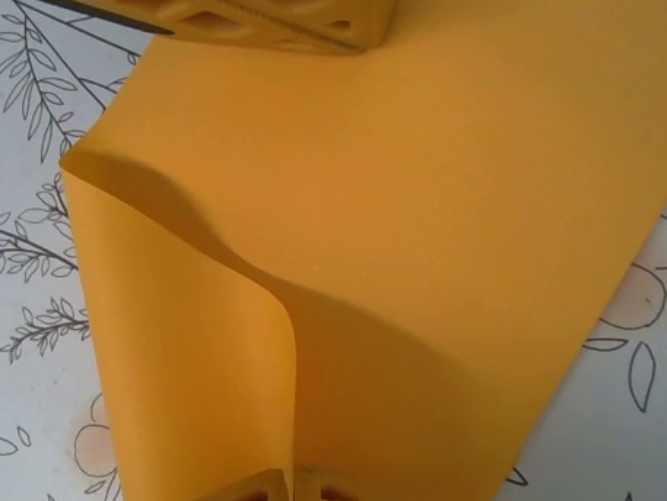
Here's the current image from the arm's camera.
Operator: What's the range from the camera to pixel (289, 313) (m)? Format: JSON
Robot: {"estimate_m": 0.099}
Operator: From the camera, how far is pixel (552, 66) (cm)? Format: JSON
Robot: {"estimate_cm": 10.0}
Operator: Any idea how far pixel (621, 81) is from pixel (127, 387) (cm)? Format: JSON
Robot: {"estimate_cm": 9.8}
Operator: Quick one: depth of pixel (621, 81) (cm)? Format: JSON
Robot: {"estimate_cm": 9.8}
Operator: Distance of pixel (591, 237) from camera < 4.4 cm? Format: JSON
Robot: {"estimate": false}
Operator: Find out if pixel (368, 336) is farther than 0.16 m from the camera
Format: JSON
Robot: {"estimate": false}
